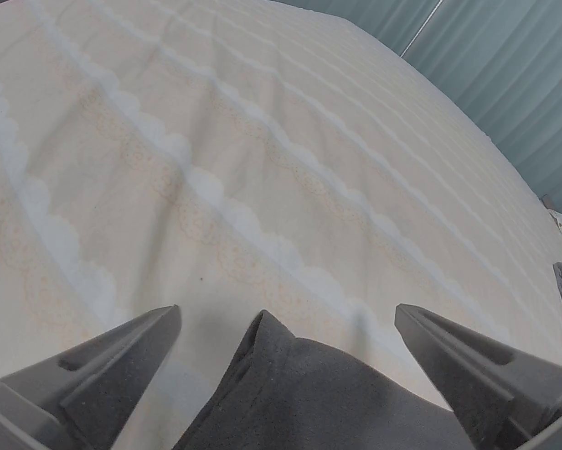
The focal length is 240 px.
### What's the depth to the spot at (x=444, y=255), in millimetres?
183

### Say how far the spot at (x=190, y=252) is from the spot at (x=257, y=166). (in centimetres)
6.9

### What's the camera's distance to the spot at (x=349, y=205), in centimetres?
16.3

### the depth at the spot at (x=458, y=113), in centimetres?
72.5

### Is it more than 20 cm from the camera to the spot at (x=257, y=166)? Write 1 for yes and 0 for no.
0

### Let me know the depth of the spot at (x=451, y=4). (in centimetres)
72.3

